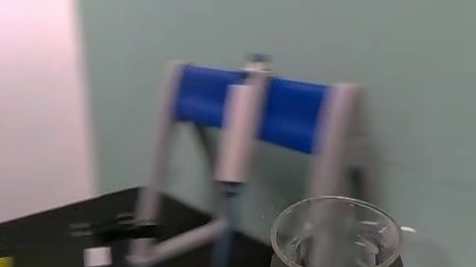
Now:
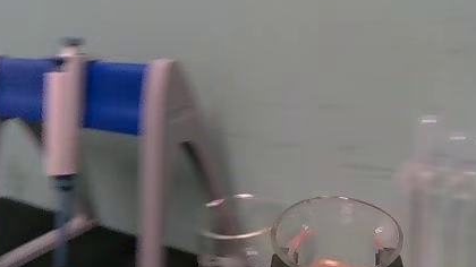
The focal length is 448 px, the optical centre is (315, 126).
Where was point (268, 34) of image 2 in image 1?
[449, 67]
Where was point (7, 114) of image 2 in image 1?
[186, 118]
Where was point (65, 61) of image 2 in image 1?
[249, 75]
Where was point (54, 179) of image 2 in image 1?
[221, 184]
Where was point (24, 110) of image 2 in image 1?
[204, 115]
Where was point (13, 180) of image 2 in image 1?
[165, 174]
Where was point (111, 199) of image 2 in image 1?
[254, 207]
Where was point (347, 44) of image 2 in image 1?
out of view
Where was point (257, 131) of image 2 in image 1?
[421, 164]
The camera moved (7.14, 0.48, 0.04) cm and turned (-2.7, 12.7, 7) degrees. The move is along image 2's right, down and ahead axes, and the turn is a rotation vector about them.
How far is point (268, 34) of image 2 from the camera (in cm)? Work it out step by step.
In image 1: (449, 67)
Lens distortion: small
With the camera's turn undone = (449, 67) rotated by (2.7, -12.7, -7) degrees = (338, 39)
Parallax in x = 338 − 268 = 70 px
Pixels from centre = 338 − 315 = 23 px
Depth = (focal length × move right − pixels from centre × move ahead) / parallax = (448 × 7.14 − 23 × 0.04) / 70 = (3198.72 − 0.92) / 70 = 3197.8 / 70 = 45.7 cm
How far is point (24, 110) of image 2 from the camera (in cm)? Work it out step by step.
In image 1: (204, 115)
Lens distortion: small
With the camera's turn undone = (204, 115) rotated by (2.7, -12.7, -7) degrees = (89, 113)
Parallax in x = 89 − 24 = 65 px
Pixels from centre = 89 − 315 = -226 px
Depth = (focal length × move right − pixels from centre × move ahead) / parallax = (448 × 7.14 − (-226) × 0.04) / 65 = (3198.72 − (-9.04)) / 65 = 3207.76 / 65 = 49.4 cm
